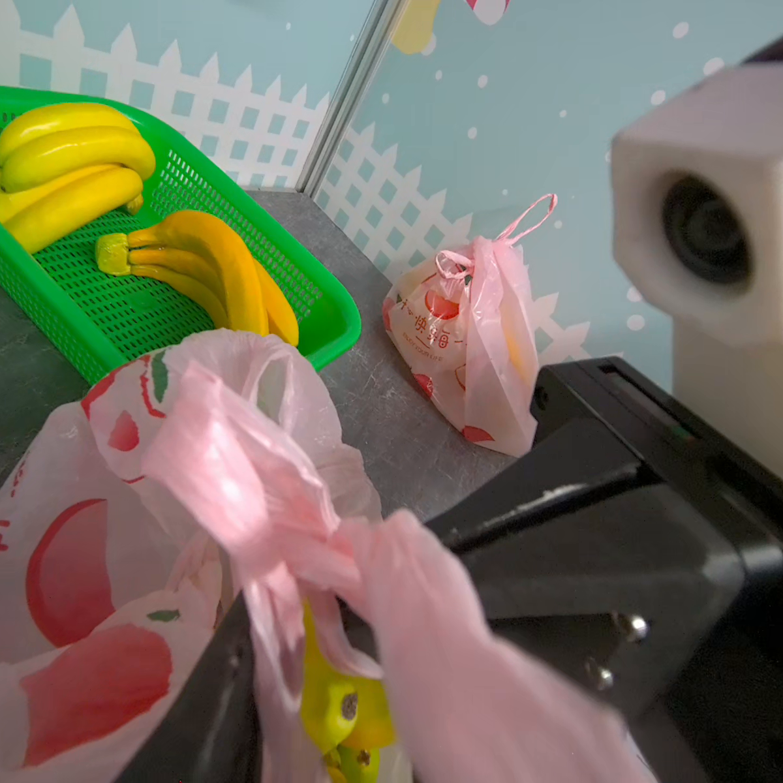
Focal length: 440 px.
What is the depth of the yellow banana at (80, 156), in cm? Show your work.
Physical size ≈ 13.2 cm
Opposite edges: (3, 164), (151, 150)
Size in pixels = sqrt((151 - 3)^2 + (164 - 150)^2) = 149 px
Depth = focal length * physical size / size in pixels = 440 * 13.2 / 149 = 39.0 cm
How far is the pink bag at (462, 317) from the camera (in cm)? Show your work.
Physical size ≈ 19.9 cm
Opposite edges: (382, 310), (534, 325)
Size in pixels = sqrt((534 - 382)^2 + (325 - 310)^2) = 153 px
Depth = focal length * physical size / size in pixels = 440 * 19.9 / 153 = 57.2 cm
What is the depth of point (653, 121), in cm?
7.0
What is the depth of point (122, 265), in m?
0.442
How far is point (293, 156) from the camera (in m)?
0.828
